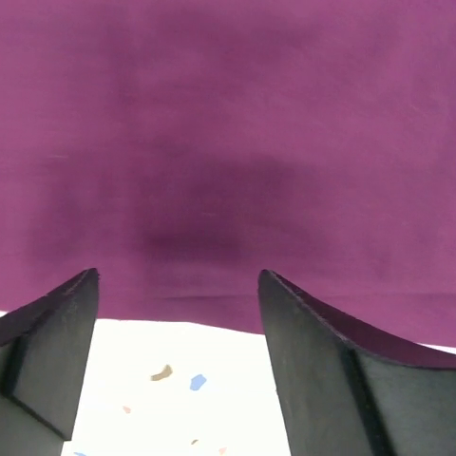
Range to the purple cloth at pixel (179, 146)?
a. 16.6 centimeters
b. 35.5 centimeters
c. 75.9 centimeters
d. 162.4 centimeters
a
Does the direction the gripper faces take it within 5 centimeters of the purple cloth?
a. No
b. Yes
b
